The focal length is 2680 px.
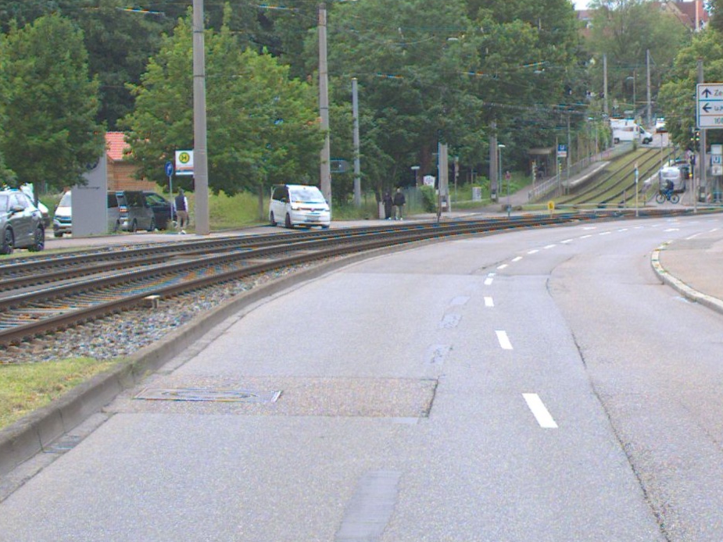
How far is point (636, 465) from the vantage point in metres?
15.1

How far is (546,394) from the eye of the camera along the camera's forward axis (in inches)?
804

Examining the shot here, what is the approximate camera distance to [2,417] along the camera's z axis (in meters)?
16.1

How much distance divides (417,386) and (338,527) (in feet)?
28.2

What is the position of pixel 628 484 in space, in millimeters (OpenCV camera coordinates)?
(1414, 1124, 14172)

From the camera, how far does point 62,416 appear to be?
16.0 metres

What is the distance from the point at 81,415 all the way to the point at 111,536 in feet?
15.0

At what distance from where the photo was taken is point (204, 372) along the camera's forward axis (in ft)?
72.8

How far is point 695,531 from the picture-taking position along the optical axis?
490 inches

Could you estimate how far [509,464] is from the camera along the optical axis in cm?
1516

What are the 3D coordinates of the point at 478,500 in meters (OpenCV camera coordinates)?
(0.58, 1.14, 13.32)

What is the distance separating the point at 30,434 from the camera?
1507 centimetres

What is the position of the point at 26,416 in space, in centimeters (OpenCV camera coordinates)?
(-200, 86, 1604)

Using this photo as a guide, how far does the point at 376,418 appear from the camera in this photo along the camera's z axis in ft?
59.7
